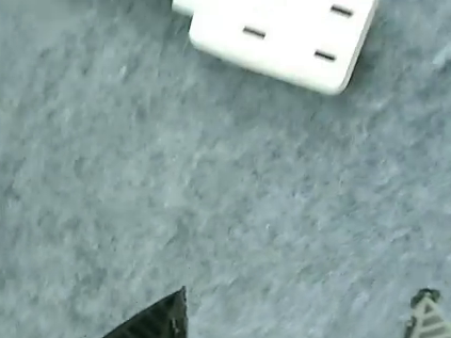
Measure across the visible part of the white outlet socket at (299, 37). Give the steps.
Physical size: about 5.0 cm
Edges: (189, 37), (366, 37)
Size in pixels = 366 - 189 = 177 px
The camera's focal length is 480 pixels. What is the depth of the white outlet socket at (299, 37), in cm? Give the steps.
Depth = focal length * physical size / size in pixels = 480 * 5.0 / 177 = 13.6 cm
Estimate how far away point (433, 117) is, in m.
0.160
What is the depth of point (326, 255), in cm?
18.0
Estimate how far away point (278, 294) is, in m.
0.187
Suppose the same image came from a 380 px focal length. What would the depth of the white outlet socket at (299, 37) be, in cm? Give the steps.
Depth = focal length * physical size / size in pixels = 380 * 5.0 / 177 = 10.7 cm
